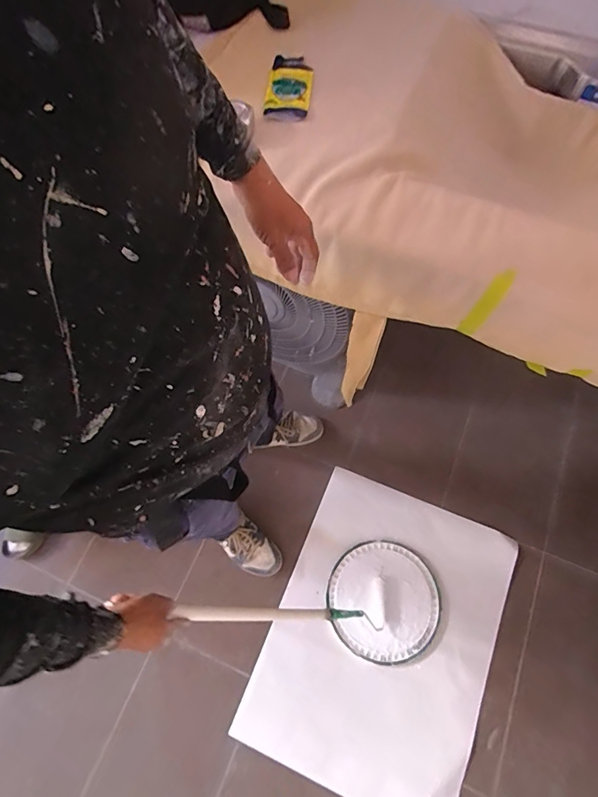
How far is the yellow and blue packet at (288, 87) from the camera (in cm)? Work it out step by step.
Opposite edges: (293, 57), (285, 118)
True span ≈ 9.7 cm
Span in the image = √((293 − 285)² + (118 − 57)²) = 62 px
Focal length ≈ 440 px
Distance = focal length × true span ÷ span in the image = 440 × 9.7 ÷ 62 = 68.8 cm
